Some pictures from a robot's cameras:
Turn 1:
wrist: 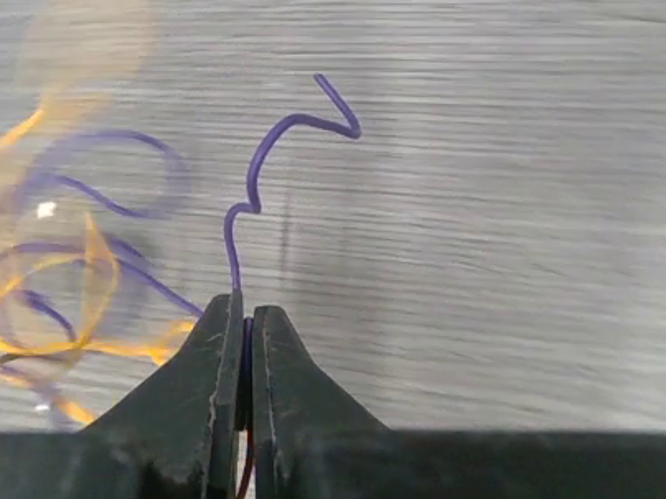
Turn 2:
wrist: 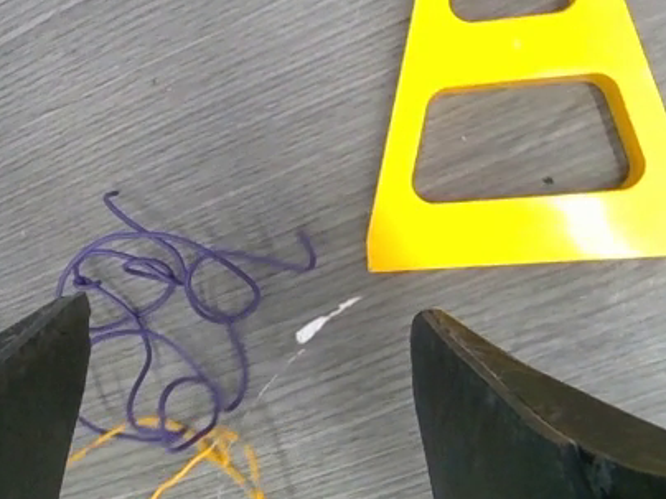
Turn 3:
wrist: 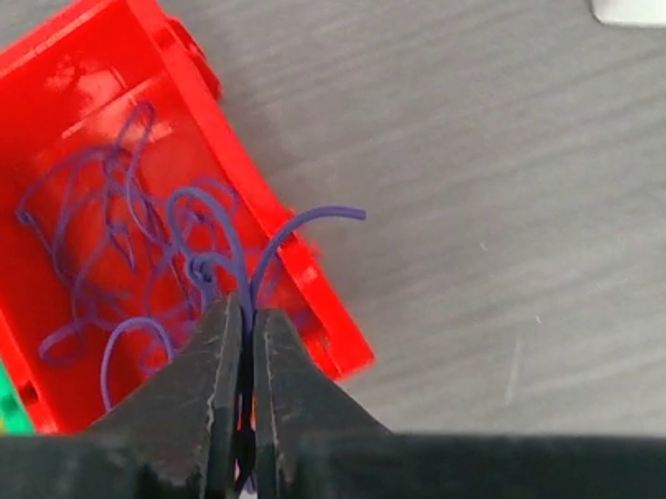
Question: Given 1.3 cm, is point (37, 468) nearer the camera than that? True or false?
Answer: False.

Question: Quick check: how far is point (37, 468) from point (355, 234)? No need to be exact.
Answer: It comes to 30 cm.

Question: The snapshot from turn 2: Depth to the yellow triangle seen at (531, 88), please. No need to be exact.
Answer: Approximately 23 cm.

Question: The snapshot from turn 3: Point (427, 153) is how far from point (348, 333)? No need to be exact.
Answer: The distance is about 10 cm.

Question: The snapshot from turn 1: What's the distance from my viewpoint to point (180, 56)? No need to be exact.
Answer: That's 21 cm.

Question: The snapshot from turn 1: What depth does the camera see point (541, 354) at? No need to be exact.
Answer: Close to 19 cm.

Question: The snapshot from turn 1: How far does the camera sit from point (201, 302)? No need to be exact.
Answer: Estimated at 21 cm.

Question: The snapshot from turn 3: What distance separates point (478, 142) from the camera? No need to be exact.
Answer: 33 cm or so.

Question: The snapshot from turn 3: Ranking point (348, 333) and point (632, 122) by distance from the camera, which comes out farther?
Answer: Looks like point (632, 122).

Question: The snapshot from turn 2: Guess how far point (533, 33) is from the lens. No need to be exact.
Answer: 21 cm, roughly.

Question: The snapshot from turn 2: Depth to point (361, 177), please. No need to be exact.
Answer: Looks like 24 cm.

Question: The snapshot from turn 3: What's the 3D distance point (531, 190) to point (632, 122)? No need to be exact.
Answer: Close to 5 cm.

